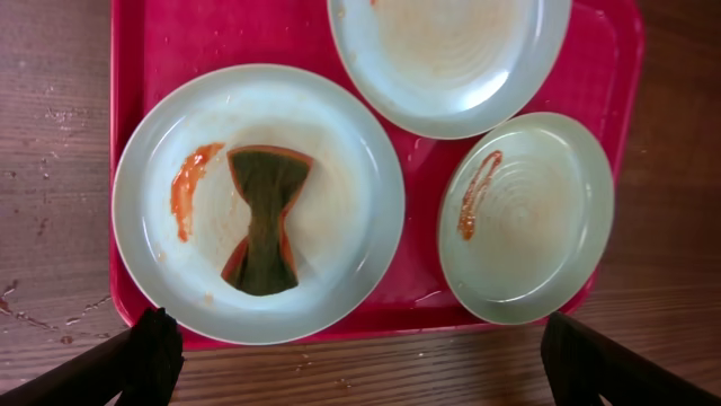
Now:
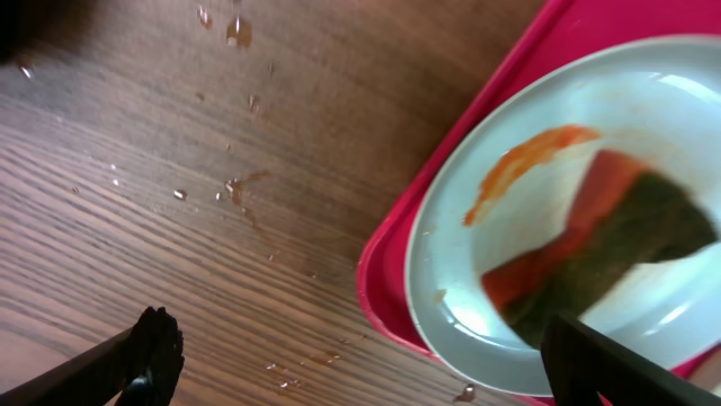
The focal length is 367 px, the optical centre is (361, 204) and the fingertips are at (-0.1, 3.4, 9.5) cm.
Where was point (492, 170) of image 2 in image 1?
[172, 198]
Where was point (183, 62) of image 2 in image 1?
out of view
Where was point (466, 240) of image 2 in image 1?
[193, 250]
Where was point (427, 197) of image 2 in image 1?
[142, 236]
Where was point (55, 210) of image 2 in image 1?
out of view
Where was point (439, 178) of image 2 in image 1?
[141, 220]
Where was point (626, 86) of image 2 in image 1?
[215, 110]
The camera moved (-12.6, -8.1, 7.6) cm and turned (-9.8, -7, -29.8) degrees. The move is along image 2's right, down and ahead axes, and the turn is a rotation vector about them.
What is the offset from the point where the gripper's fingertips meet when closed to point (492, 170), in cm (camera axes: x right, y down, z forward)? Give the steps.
Match in image 1: (172, 198)
Lens distortion: small
Corrected for the turn = (172, 198) rotated by (9.8, 7, 29.8) degrees = (261, 57)
Disparity in x = 261 − 492 = -231 px
Pixels from centre = 261 − 361 = -100 px
Depth = (focal length × move right − pixels from centre × move ahead) / disparity = (367 × (-12.6) − (-100) × 7.6) / (-231) = (-4624.2 − (-760)) / (-231) = -3864.2 / (-231) = 16.7 cm
Right of the camera = (x − centre x) × depth / focal length = (492 − 361) × 16.7 / 367 = 6.0 cm
Down from the camera = (y − centre y) × depth / focal length = (170 − 204) × 16.7 / 367 = -1.5 cm
Offset = (right, down, depth) − fingertips = (6.0, -1.5, 16.7) − (-0.1, 3.4, 9.5) = (6.1, -4.9, 7.2) cm
If I closed now, would that point be between the fingertips? no
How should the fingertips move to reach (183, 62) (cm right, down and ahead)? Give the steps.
Match in image 1: out of view, so can't triangulate
Depth by eye ≈ 14.5 cm
Right of the camera = (x − centre x) × depth / focal length = (183 − 361) × 14.5 / 367 = -7.0 cm
Down from the camera = (y − centre y) × depth / focal length = (62 − 204) × 14.5 / 367 = -5.6 cm
Offset = (right, down, depth) − fingertips = (-7.0, -5.6, 14.5) − (-0.1, 3.4, 9.5) = (-6.9, -9.0, 5.0) cm
If I closed now, would that point be between the fingertips? no
